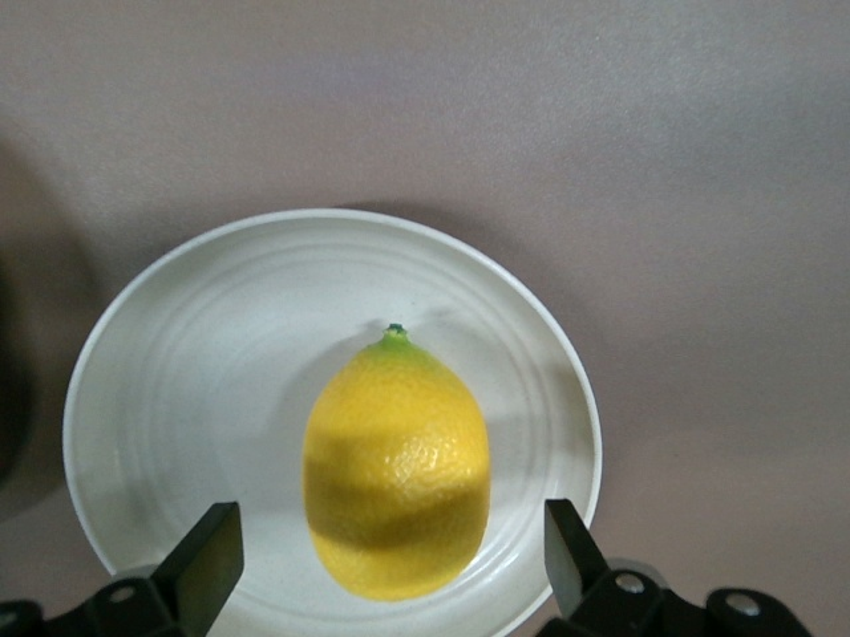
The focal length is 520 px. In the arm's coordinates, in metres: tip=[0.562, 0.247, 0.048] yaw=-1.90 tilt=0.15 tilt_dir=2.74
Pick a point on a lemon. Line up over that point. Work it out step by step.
Lemon: pixel (396, 465)
Spot straight below the gripper: (394, 507)
Gap right in the image ≈ 0.002 m
Gap up in the image ≈ 0.020 m
Image right, in the arm's axes = (cos(yaw), sin(yaw)) = (cos(-1.90), sin(-1.90)) = (-0.323, -0.946)
Image up, in the arm's axes = (-sin(yaw), cos(yaw)) = (0.946, -0.323)
Move = gap right · image right + gap up · image up = 0.002 · (-0.323, -0.946) + 0.020 · (0.946, -0.323) = (0.018, -0.008) m
New position = tip + move = (0.562, 0.247) + (0.018, -0.008) = (0.580, 0.239) m
Length of the move = √(0.018² + (-0.008)²) = 0.01970 m
Lined up before moving (within 0.02 m)? 0.01970 < 0.02, so yes
